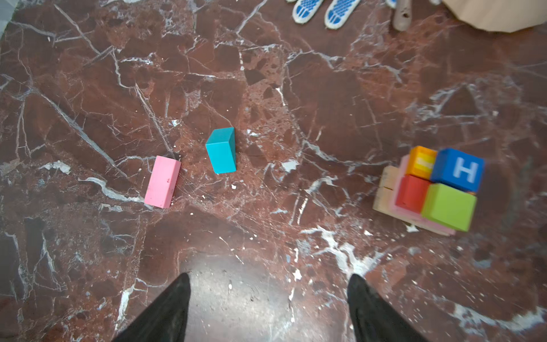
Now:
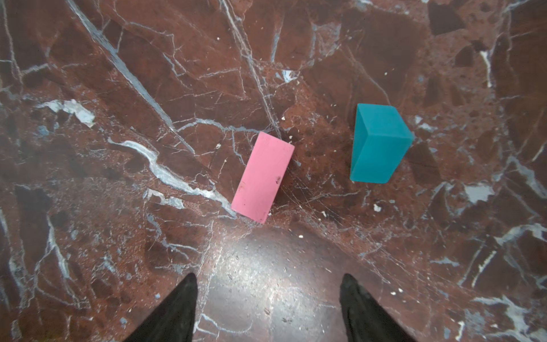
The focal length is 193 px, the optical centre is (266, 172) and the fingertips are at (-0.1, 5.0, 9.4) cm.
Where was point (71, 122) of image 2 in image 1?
[57, 173]
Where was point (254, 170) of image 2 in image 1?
[155, 178]
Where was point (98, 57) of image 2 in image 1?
[72, 134]
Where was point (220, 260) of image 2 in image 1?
[145, 239]
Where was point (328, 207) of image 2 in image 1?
[205, 192]
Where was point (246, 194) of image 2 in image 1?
[151, 193]
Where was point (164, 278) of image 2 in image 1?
[112, 259]
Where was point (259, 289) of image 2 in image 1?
[170, 253]
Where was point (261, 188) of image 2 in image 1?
[159, 187]
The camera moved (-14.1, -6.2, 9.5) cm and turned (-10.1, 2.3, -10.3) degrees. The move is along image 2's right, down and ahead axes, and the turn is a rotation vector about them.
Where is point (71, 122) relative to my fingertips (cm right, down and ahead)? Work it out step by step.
In image 1: (57, 173)
Lens distortion: small
With the camera's turn undone = (57, 173) rotated by (10.1, -2.3, 10.3) degrees = (39, 96)
Parallax in x = 39 - 71 = -32 px
Pixels from centre = 39 - 266 = -227 px
Depth = (focal length * move right - pixels from centre * move ahead) / parallax = (193 * (-14.1) - (-227) * 9.5) / (-32) = (-2721.3 - (-2156.5)) / (-32) = -564.8 / (-32) = 17.6 cm
Right of the camera: about -17.8 cm
Down from the camera: about -4.3 cm
From the fingertips = (right, down, depth) - fingertips = (-17.8, -4.3, 17.6) - (-0.1, 5.0, 9.4) = (-17.7, -9.3, 8.2) cm
If I closed now, would that point be between the fingertips? no
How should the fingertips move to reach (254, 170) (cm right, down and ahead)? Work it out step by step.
In image 1: (155, 178)
Lens distortion: small
With the camera's turn undone = (155, 178) rotated by (10.1, -2.3, 10.3) degrees = (146, 122)
Parallax in x = 146 - 254 = -108 px
Pixels from centre = 146 - 266 = -120 px
Depth = (focal length * move right - pixels from centre * move ahead) / parallax = (193 * (-14.1) - (-120) * 9.5) / (-108) = (-2721.3 - (-1140)) / (-108) = -1581.3 / (-108) = 14.6 cm
Right of the camera = (x - centre x) * depth / focal length = (254 - 266) * 14.6 / 193 = -0.9 cm
Down from the camera = (y - centre y) * depth / focal length = (170 - 172) * 14.6 / 193 = -0.2 cm
From the fingertips = (right, down, depth) - fingertips = (-0.9, -0.2, 14.6) - (-0.1, 5.0, 9.4) = (-0.8, -5.2, 5.2) cm
If I closed now, would that point be between the fingertips? no
